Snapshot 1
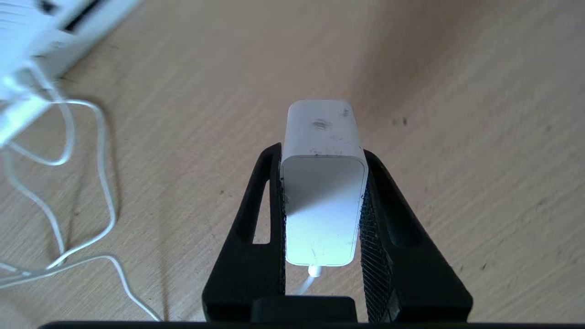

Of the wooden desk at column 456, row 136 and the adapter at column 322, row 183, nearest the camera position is the adapter.
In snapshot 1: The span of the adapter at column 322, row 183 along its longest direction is 0.071 meters.
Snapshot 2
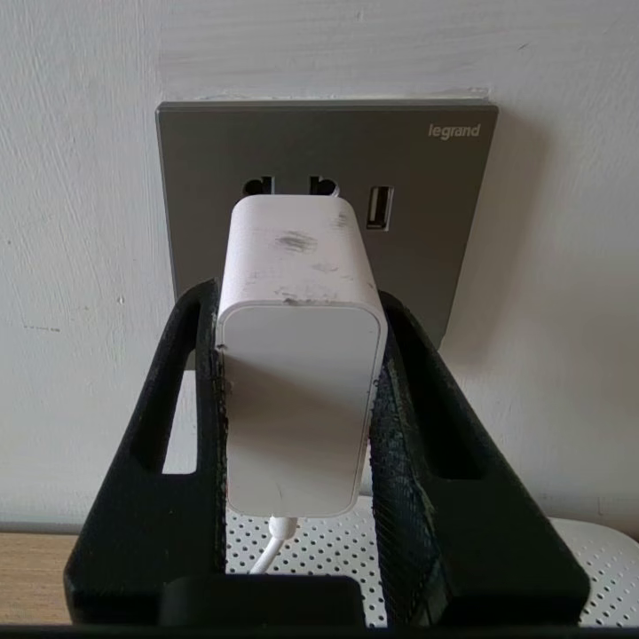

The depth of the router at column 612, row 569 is 0.206 meters.
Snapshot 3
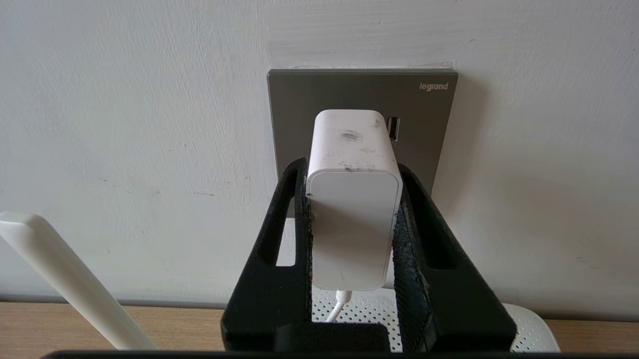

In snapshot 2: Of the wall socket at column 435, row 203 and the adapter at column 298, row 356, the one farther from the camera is the wall socket.
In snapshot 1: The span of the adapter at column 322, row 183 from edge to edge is 0.029 meters.
